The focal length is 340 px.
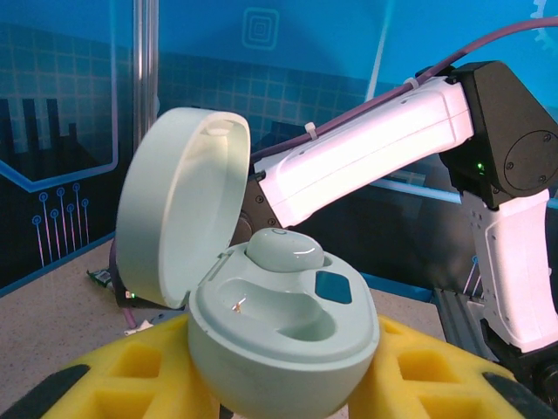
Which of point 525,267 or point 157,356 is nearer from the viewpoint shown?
point 157,356

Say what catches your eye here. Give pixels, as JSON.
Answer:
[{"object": "purple cable", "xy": [512, 30]}, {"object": "open charging case", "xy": [279, 332]}]

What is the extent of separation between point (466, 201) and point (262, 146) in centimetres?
48.8

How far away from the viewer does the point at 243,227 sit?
10.53 inches

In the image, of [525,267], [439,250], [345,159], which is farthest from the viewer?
[439,250]

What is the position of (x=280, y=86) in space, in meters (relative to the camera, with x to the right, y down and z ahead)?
(0.003, -0.256, 0.712)

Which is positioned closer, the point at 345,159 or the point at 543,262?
the point at 345,159

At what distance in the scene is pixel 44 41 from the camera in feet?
1.80

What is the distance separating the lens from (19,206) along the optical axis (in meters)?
0.57

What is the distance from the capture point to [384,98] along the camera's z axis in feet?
1.00

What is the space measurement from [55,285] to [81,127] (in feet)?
0.99

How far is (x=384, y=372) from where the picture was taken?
0.07 meters

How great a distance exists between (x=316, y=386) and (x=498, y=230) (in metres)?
0.33

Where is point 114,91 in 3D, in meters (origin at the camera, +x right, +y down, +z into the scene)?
(-0.349, -0.250, 0.716)

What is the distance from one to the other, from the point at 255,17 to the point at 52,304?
640mm

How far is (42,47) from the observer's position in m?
0.55

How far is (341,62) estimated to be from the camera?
66.8 cm

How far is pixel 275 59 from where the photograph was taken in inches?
27.51
